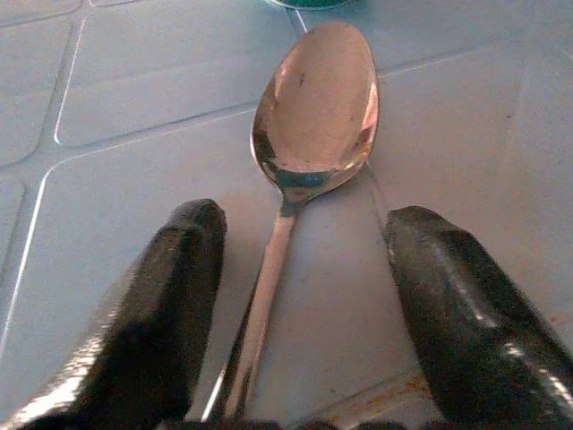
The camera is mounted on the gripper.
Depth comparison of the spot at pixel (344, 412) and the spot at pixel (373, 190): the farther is the spot at pixel (373, 190).
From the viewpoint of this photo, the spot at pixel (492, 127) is 5.2 in away.
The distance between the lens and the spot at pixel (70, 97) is 6.1 in.
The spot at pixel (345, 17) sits 7.0 in from the camera.
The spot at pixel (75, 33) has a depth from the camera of 7.3 in.
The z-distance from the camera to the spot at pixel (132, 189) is 4.8 in.
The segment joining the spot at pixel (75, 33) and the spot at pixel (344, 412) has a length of 8.2 in.
